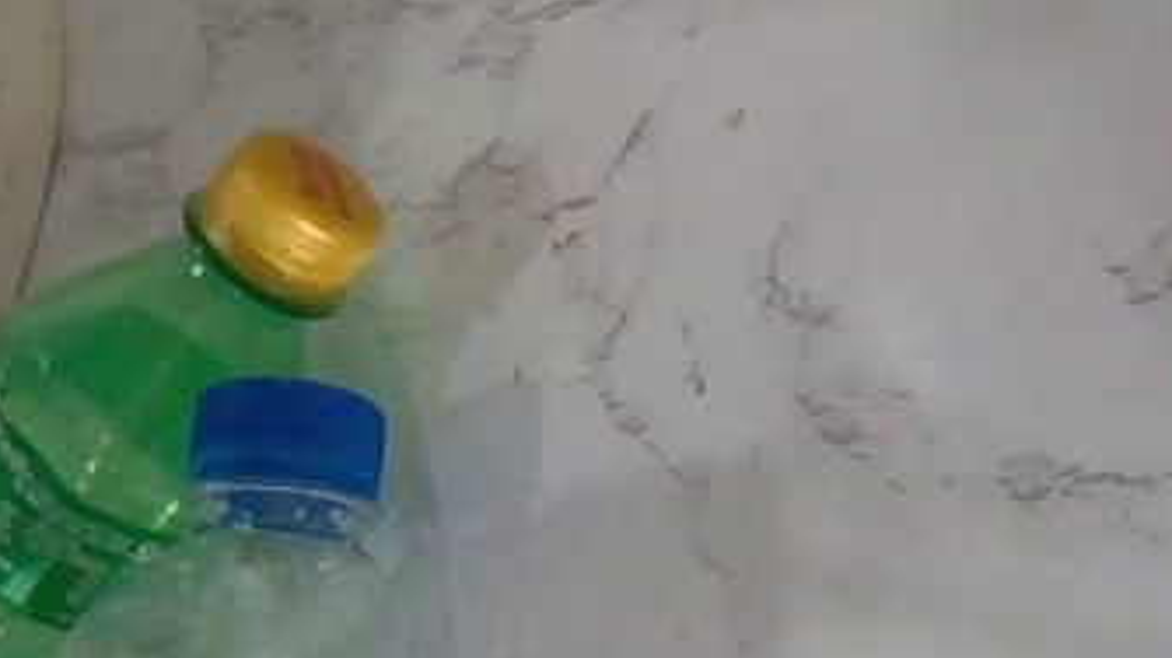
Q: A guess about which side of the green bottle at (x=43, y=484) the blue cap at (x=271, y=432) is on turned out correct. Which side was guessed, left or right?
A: right
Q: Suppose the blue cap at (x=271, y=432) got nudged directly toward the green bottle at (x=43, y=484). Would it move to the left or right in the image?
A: left
